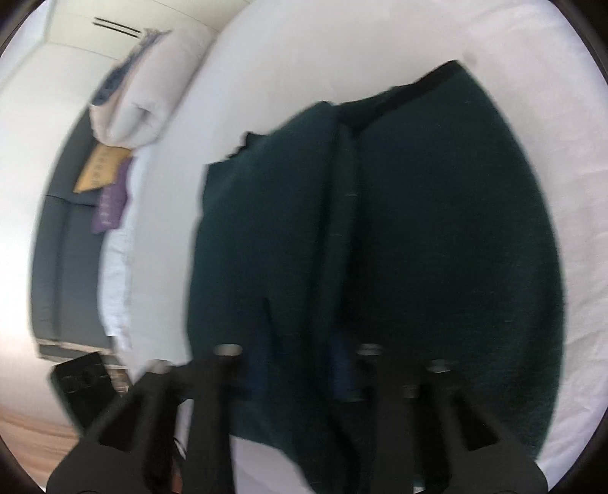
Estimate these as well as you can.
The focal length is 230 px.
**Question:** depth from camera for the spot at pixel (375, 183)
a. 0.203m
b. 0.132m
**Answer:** b

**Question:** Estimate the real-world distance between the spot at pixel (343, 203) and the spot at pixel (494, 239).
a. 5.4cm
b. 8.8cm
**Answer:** b

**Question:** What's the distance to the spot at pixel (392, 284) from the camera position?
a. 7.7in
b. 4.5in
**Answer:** b

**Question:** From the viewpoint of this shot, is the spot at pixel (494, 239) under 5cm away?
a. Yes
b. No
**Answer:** b

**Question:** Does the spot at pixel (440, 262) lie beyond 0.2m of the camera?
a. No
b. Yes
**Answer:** a

